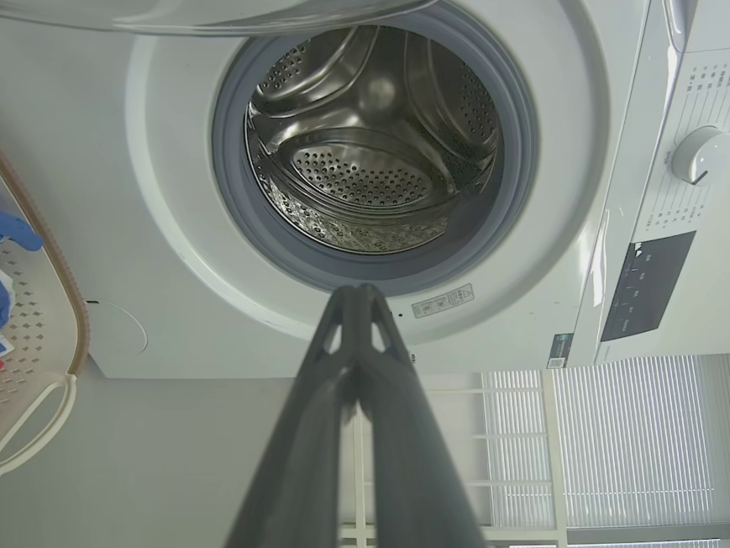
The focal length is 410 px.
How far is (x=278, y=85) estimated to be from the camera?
0.75 metres

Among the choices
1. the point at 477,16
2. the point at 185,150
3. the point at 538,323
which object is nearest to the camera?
the point at 477,16

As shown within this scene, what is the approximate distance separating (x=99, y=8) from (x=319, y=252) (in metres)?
0.34

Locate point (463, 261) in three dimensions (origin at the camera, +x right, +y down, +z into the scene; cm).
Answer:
(12.0, -1.5, 50.8)

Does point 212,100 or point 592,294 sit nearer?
point 212,100

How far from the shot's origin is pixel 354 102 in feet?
2.52

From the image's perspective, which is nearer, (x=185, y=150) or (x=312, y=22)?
(x=312, y=22)

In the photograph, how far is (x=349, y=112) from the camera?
0.78 meters

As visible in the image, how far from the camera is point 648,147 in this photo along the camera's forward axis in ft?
1.31

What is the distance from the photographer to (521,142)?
1.369 feet

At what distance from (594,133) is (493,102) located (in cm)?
10.3

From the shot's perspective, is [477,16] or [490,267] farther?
[490,267]

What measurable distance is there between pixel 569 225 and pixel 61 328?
586 mm

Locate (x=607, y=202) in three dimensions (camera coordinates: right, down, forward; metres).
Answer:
(0.259, -0.076, 0.433)

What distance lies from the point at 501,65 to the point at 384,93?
1.335ft

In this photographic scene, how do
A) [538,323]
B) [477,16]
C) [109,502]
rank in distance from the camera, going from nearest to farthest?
[477,16]
[538,323]
[109,502]

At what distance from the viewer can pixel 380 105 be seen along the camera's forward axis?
76.7 centimetres

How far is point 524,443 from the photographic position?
1907 millimetres

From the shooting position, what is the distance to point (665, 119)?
38.3 cm

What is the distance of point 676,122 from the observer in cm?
38.5

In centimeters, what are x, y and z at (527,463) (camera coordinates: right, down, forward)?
(76.1, 89.1, 191.3)

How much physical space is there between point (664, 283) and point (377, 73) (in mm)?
566

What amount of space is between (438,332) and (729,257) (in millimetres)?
387
